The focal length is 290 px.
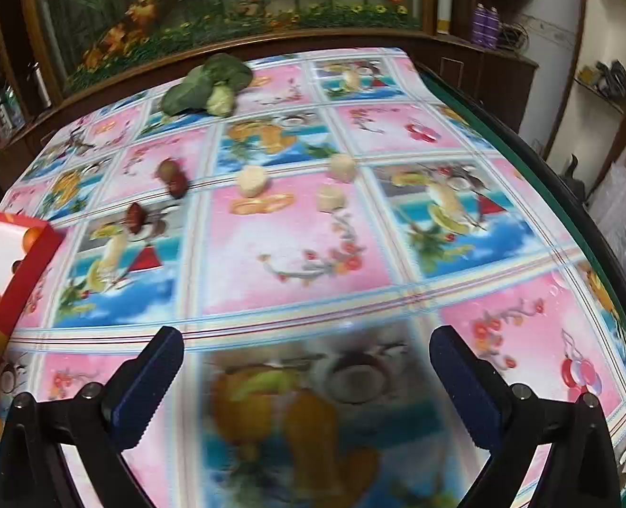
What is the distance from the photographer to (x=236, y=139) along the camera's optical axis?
295mm

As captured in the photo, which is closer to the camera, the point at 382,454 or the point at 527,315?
the point at 382,454

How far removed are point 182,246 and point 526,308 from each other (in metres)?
0.244

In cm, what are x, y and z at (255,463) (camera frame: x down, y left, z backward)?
(10.0, 2.7, -11.1)

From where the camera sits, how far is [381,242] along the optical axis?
0.194m

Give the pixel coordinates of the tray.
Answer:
(10, 299)

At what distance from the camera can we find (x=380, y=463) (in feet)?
0.356

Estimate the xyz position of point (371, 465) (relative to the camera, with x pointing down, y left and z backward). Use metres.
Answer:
(0.099, -0.028, -0.109)

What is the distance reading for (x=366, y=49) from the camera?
16.41 inches

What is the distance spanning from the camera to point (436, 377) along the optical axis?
0.440 ft

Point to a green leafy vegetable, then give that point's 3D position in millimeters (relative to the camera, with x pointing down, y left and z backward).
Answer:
(207, 86), at (-216, 135, -313)

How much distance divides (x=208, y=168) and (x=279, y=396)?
8.57 inches

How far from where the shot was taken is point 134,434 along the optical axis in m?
0.060

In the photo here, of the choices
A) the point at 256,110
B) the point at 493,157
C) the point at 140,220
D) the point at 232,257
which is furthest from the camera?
the point at 256,110

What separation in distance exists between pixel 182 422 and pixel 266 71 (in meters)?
0.466

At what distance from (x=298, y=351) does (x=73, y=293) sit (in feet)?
0.616

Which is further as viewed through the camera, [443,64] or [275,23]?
[443,64]

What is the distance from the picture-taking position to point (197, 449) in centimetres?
11.4

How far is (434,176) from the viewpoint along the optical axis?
239mm
